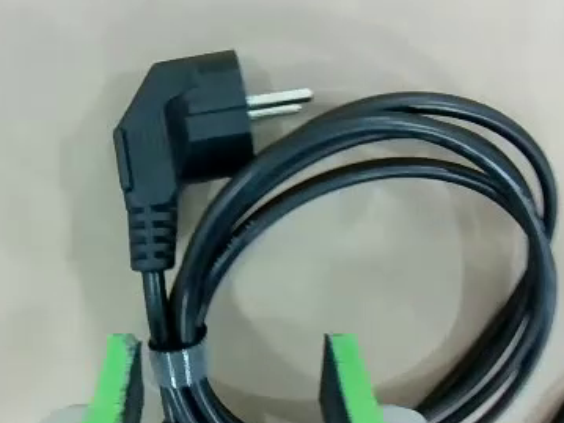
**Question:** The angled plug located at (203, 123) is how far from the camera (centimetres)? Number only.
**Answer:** 14.8

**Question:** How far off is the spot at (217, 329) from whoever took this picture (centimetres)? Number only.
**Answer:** 19.6

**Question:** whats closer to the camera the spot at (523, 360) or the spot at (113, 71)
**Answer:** spot at (113, 71)

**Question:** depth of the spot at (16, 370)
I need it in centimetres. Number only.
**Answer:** 18.4

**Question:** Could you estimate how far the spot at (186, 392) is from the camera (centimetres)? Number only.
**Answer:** 16.2

